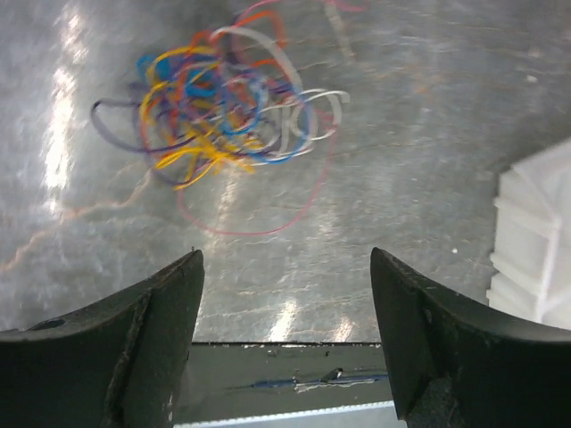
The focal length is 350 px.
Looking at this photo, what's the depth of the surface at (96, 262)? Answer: 27.3 centimetres
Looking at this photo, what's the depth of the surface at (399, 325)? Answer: 11.2 centimetres
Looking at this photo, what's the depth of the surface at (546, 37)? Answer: 33.2 centimetres
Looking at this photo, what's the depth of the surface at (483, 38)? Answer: 30.8 centimetres
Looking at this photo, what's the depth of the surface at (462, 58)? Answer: 31.0 centimetres
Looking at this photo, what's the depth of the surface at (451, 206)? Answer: 39.1 centimetres
